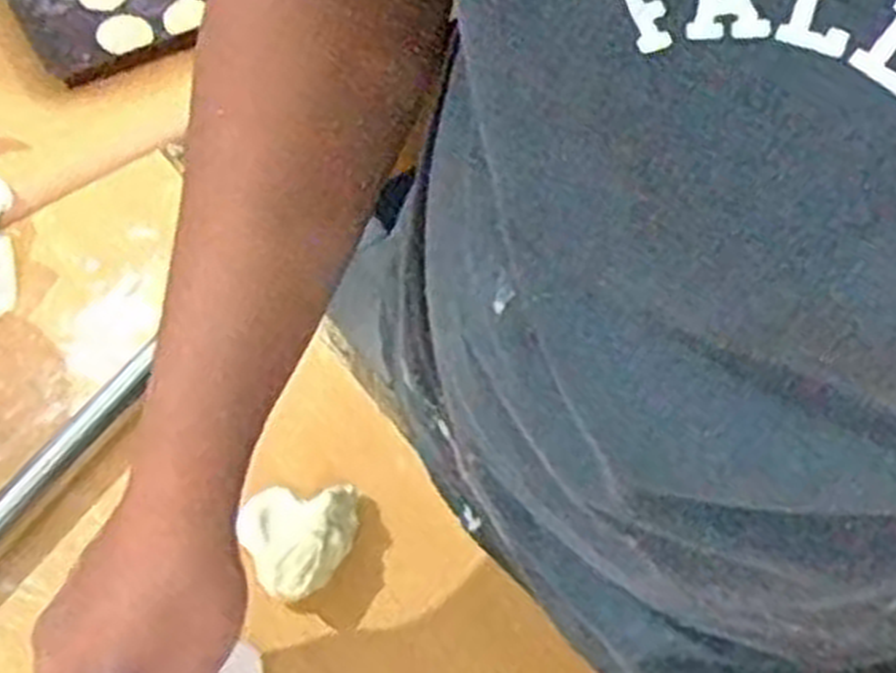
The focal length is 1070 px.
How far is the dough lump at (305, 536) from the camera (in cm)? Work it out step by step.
Edges: (235, 527), (359, 527)
Actual size ≈ 6.5 cm
Size in the image = 359 − 235 = 124 px
Depth = focal length × actual size / size in the image = 1070 × 6.5 / 124 = 56.1 cm
